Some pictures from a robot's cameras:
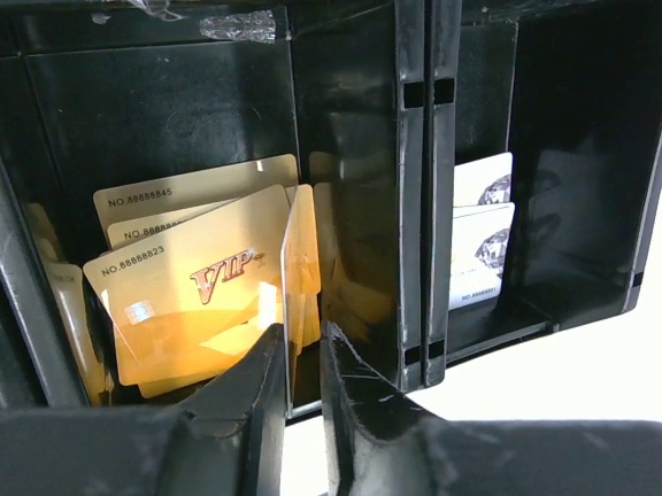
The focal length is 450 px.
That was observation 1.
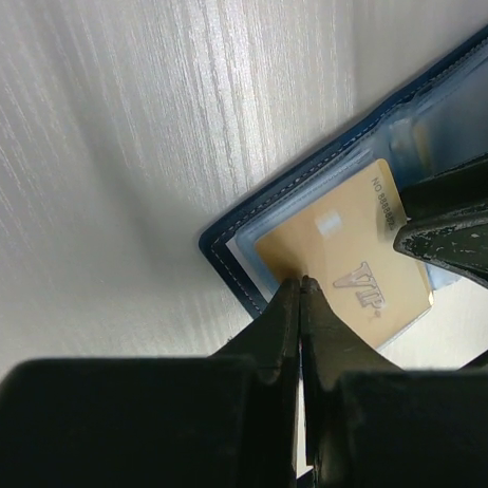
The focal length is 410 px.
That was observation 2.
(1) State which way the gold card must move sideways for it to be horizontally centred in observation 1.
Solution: Right.
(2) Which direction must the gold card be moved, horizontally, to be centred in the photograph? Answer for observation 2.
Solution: Left.
